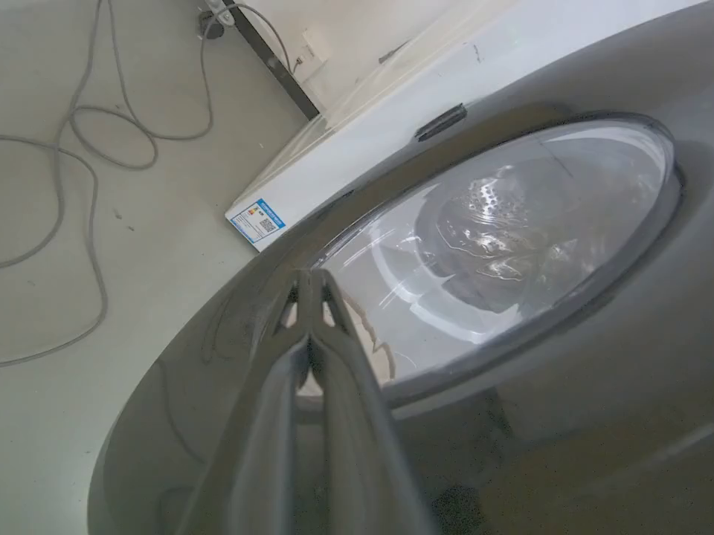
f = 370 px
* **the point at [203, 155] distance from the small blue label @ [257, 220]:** 20.1 cm
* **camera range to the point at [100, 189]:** 55.6 cm
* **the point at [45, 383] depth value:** 43.5 cm
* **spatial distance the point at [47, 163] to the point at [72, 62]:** 21.5 cm
